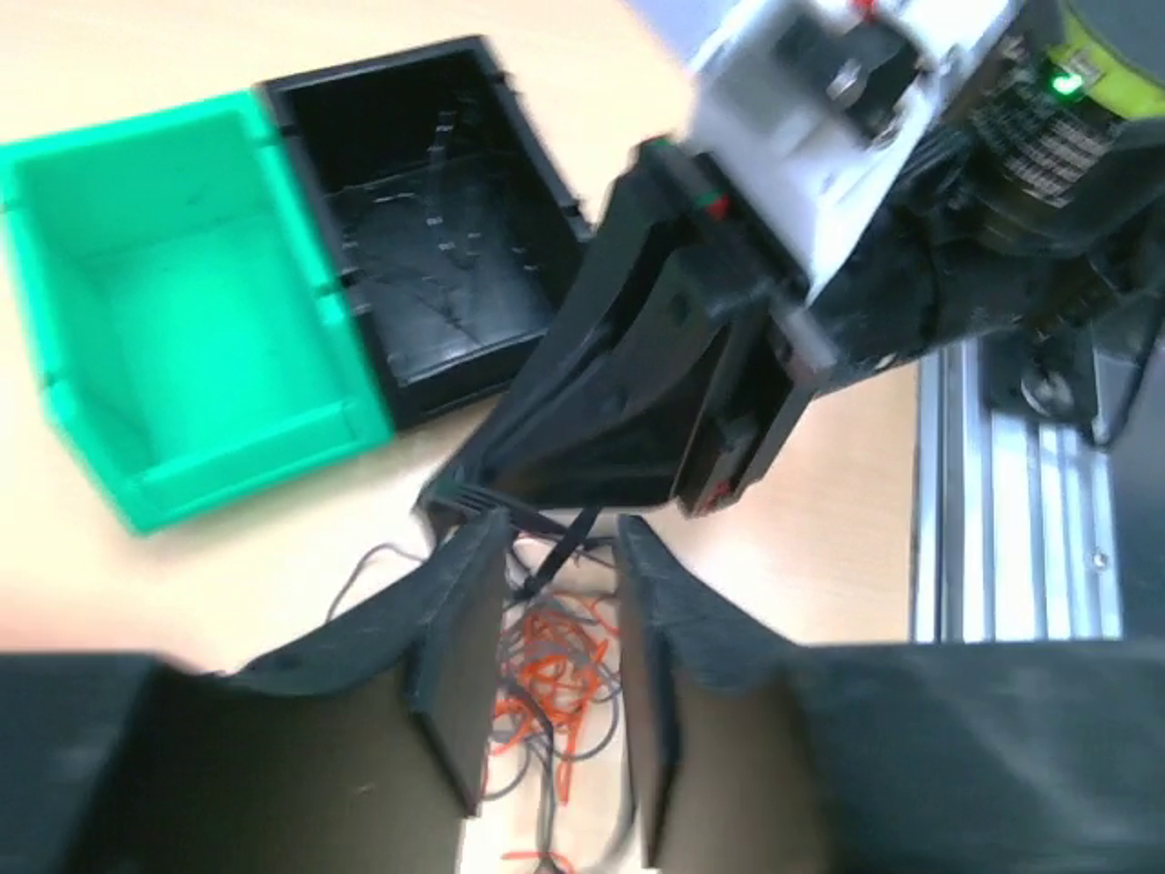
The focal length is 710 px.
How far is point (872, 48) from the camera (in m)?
0.128
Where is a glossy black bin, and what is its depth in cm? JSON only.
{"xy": [455, 228], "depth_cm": 41.9}
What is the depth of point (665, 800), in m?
0.061
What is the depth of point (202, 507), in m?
0.320
